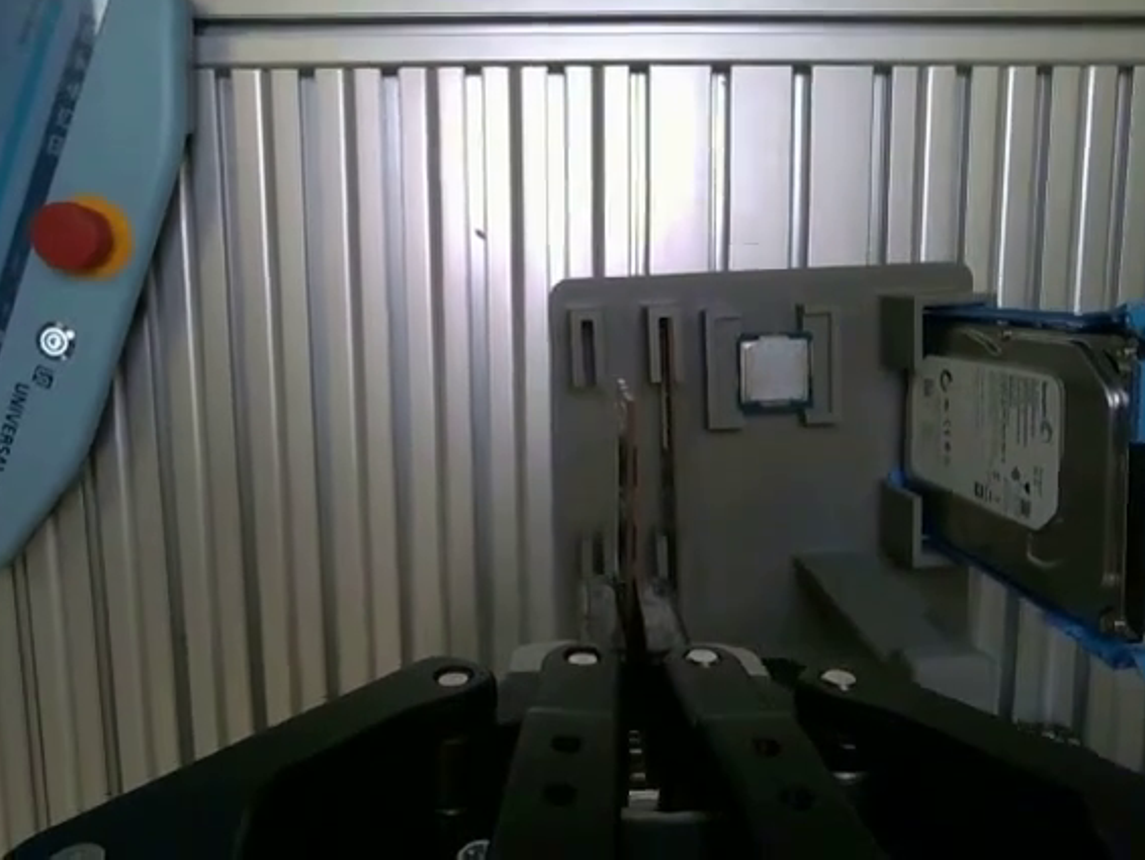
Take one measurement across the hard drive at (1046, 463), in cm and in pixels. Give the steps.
Actual size ≈ 10.5 cm
Opposite edges: (1036, 600), (1058, 314)
Size in pixels = √((1058 − 1036)² + (600 − 314)²) = 287 px
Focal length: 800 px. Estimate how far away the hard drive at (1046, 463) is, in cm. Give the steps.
Depth = focal length × actual size ÷ size in pixels = 800 × 10.5 ÷ 287 = 29.3 cm
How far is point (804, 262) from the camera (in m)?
0.389
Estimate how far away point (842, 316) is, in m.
0.384
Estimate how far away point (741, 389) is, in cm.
37.9
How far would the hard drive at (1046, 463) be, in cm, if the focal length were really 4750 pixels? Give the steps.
Depth = focal length × actual size ÷ size in pixels = 4750 × 10.5 ÷ 287 = 173.8 cm
